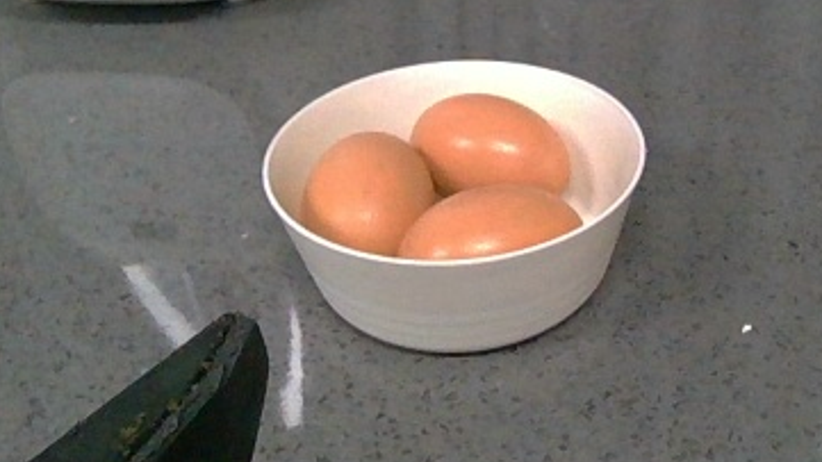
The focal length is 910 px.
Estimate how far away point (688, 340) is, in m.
0.277
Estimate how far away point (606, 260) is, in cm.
28.0
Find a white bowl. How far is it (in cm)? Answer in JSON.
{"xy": [467, 306], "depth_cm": 24.9}
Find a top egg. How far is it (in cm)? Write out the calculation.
Location: (474, 137)
Edge pixels: (410, 142), (565, 145)
Size in the image = sqrt((565 - 410)**2 + (145 - 142)**2) = 155 px
Physical size ~ 5.3 cm
Depth = focal length * physical size / size in the image = 910 * 5.3 / 155 = 31.1 cm
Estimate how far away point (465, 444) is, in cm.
24.4
